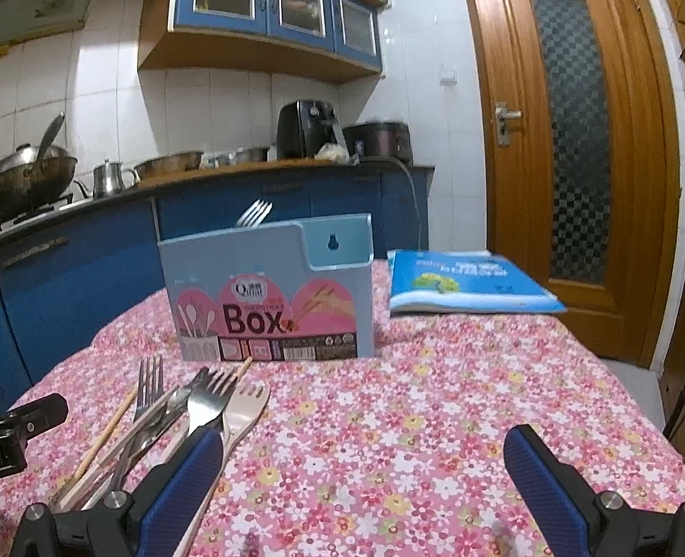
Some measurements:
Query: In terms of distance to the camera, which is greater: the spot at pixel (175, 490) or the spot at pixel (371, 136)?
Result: The spot at pixel (371, 136).
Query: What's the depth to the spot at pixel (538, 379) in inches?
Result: 8.2 inches.
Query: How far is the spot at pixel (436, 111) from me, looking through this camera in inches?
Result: 56.6 inches.
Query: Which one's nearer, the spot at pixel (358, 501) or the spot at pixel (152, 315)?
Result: The spot at pixel (358, 501).
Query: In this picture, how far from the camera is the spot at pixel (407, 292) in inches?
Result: 14.5 inches.
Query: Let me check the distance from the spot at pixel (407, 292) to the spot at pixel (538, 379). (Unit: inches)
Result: 7.2 inches.
